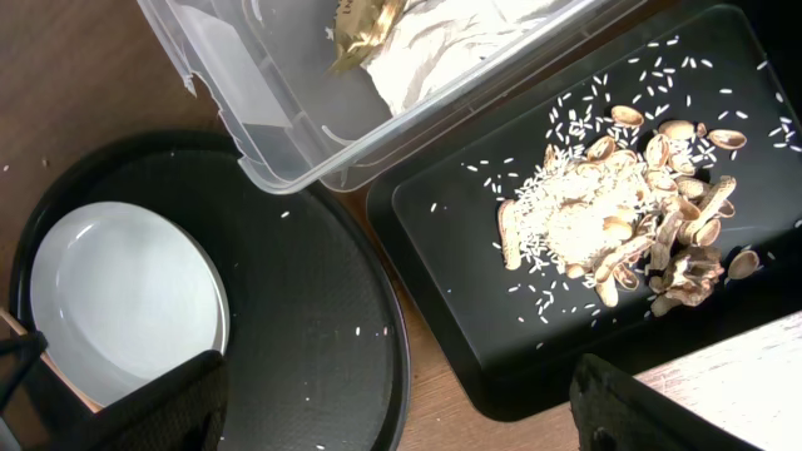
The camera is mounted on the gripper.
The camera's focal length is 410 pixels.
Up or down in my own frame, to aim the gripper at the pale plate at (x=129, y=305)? down
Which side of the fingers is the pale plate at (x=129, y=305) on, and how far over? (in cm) left 23.7
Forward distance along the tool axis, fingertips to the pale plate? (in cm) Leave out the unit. 22.0
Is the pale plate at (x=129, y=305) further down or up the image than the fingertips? up
